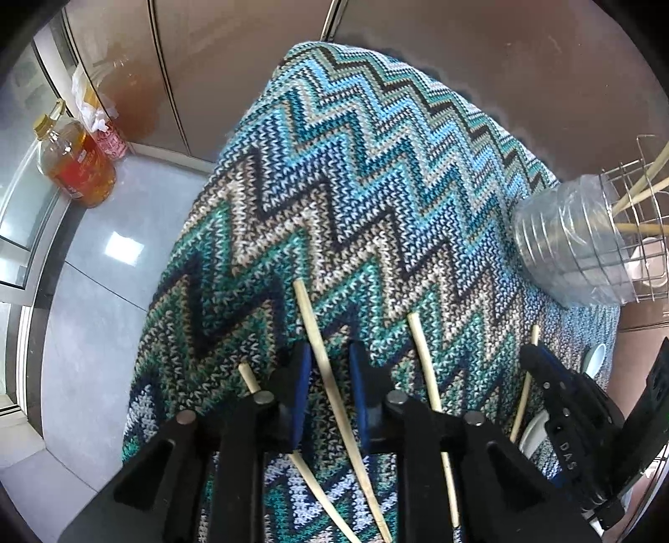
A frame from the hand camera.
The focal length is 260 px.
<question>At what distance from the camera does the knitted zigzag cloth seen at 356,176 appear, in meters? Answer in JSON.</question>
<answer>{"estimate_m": 0.139}</answer>
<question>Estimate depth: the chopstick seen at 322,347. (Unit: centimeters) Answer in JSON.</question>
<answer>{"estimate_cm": 12.1}</answer>
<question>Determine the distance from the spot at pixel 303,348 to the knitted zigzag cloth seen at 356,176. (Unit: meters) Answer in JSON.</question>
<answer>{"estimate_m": 0.098}</answer>
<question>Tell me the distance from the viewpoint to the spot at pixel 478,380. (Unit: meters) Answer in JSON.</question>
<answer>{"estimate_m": 0.143}</answer>
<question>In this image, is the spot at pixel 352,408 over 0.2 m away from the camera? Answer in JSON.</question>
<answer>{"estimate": false}</answer>
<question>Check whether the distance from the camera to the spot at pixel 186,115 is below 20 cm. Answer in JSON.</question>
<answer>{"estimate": false}</answer>
